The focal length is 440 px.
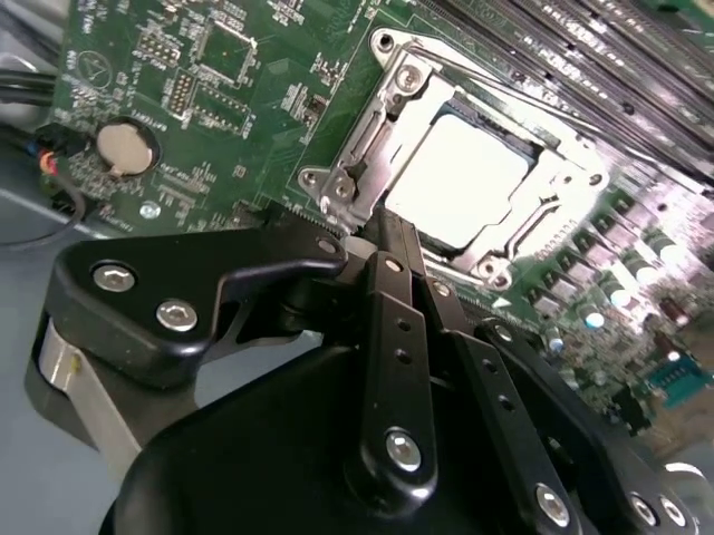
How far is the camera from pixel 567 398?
100mm

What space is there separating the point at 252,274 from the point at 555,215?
130 mm

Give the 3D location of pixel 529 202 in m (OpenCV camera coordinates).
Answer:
(0.066, -0.024, 0.168)

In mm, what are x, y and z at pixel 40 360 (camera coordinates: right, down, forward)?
(-55, 17, 76)

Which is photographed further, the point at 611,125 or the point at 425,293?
the point at 611,125

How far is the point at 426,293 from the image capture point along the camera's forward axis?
119 mm

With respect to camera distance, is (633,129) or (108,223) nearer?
(633,129)

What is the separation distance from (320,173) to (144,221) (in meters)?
0.080

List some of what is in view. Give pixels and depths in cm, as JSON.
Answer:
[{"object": "green motherboard", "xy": [224, 99], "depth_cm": 15.9}, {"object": "socket", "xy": [392, 124], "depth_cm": 15.4}]

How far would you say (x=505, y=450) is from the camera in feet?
0.231

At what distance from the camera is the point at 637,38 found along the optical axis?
0.456 feet

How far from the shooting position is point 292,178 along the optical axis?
6.85 inches

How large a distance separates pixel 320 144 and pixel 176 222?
7.2cm

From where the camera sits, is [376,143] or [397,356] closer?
[397,356]

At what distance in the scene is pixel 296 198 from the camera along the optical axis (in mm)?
178

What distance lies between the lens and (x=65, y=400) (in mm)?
77

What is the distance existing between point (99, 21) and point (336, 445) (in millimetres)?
158

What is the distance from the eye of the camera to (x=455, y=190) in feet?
0.540
